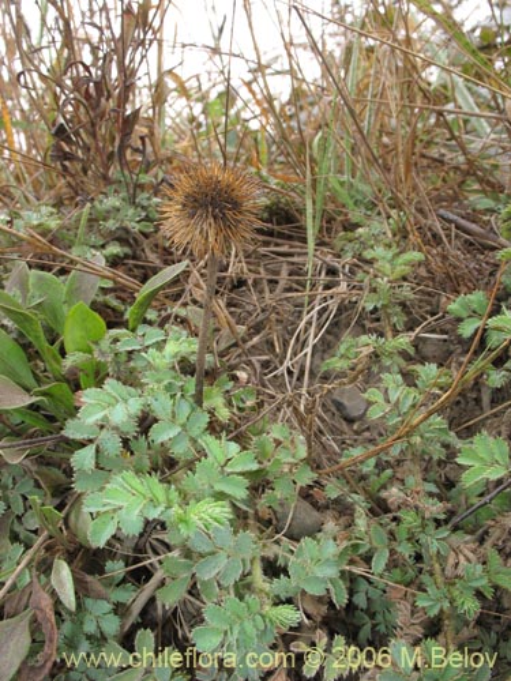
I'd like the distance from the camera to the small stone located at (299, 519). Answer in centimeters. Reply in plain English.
The small stone located at (299, 519) has a depth from the camera of 35.0 cm.
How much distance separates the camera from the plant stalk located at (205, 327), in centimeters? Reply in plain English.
By my estimate, the plant stalk located at (205, 327) is 33.5 cm from the camera.
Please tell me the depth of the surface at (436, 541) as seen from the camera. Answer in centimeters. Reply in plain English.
By my estimate, the surface at (436, 541) is 33.0 cm from the camera.
